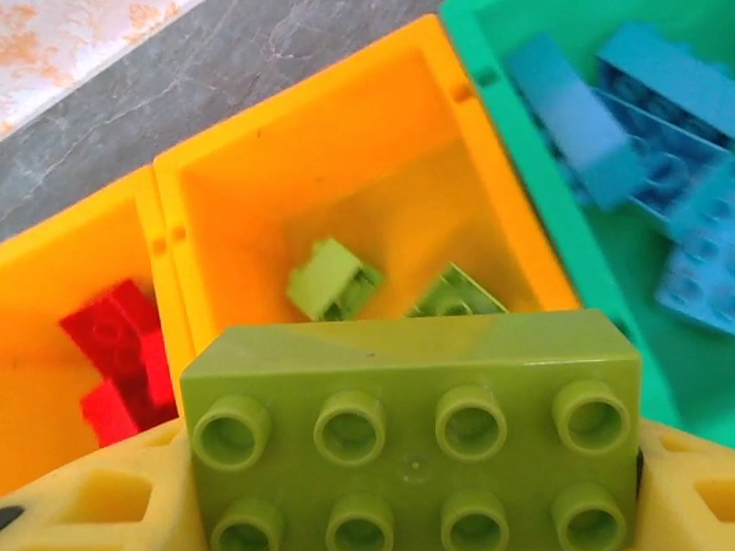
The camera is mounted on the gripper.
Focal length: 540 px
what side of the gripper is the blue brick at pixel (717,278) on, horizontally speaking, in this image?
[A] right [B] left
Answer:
A
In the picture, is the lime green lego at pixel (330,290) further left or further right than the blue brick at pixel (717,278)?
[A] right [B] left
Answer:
B
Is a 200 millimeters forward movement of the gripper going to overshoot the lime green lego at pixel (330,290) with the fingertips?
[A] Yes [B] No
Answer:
A
